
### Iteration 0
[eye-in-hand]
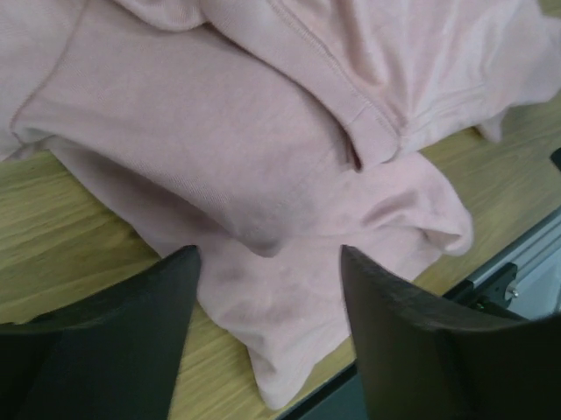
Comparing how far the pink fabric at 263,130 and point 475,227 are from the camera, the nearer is the pink fabric at 263,130.
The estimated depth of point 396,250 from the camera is 249 millimeters.
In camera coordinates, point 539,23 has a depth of 243 millimeters.

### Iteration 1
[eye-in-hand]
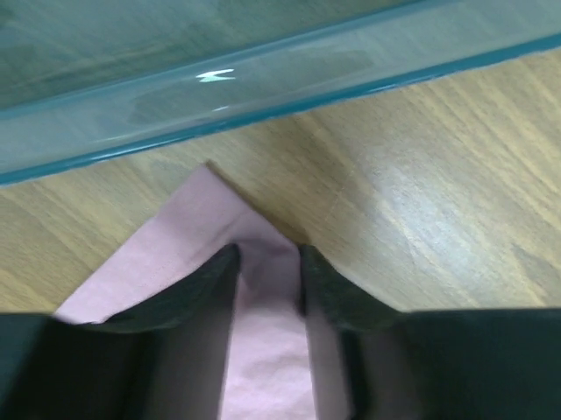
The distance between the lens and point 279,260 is 151 millimeters.
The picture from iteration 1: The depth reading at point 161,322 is 70 millimeters.

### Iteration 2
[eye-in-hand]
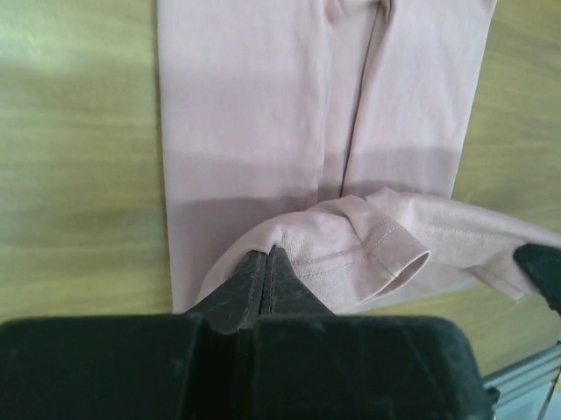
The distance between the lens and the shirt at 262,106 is 195 millimeters.
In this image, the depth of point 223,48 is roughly 176 millimeters.
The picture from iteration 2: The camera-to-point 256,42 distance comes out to 182 millimeters.
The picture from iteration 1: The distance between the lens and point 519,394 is 29 millimeters.
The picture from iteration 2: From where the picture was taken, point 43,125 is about 153 millimeters away.
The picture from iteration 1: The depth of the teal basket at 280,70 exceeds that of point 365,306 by 49 millimeters.
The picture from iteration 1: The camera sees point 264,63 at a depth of 129 millimeters.
